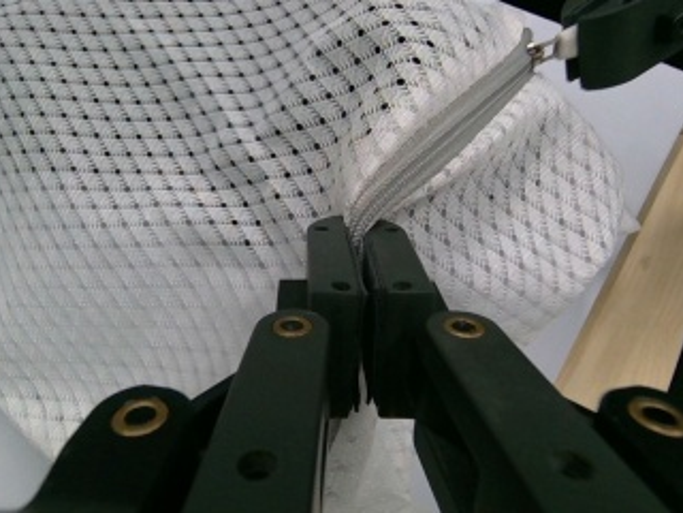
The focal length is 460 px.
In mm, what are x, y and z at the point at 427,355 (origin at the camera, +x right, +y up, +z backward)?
(14, -16, -73)

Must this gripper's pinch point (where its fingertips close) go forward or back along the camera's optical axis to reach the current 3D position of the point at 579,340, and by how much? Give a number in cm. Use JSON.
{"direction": "forward", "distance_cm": 13.5}

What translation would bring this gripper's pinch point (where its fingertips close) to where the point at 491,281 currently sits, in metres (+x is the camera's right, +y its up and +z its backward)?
(0.038, -0.005, -0.023)

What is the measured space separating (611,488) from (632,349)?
0.791 ft

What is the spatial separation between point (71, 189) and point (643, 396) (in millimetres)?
181

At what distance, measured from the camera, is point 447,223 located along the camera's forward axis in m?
0.129

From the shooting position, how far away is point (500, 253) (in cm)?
13.4

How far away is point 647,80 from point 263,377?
17.28 inches

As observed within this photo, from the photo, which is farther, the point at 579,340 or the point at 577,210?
the point at 579,340

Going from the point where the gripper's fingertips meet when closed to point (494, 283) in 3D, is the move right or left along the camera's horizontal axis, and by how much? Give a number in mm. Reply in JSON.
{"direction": "right", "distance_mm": 39}

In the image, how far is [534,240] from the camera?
0.137m

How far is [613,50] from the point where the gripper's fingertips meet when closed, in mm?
94

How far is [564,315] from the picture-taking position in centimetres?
24.0

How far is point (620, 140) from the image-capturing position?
330 mm

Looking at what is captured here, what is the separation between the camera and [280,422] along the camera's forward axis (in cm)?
5.5

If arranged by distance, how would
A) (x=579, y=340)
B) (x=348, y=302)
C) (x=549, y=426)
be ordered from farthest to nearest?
(x=579, y=340) > (x=348, y=302) > (x=549, y=426)

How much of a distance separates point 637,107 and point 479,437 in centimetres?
38.6

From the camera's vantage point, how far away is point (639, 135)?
1.104ft

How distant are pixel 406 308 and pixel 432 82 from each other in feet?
0.216

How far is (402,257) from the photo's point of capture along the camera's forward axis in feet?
0.309

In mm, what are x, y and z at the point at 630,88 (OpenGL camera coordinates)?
(227, 132, -371)

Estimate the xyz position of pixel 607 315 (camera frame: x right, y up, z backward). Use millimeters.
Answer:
(146, -32, -260)

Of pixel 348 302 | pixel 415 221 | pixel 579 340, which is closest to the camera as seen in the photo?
pixel 348 302

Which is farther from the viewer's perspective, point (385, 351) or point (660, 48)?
point (660, 48)

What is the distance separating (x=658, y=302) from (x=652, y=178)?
90mm

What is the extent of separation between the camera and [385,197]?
0.116 metres

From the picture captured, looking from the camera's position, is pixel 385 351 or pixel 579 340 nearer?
pixel 385 351
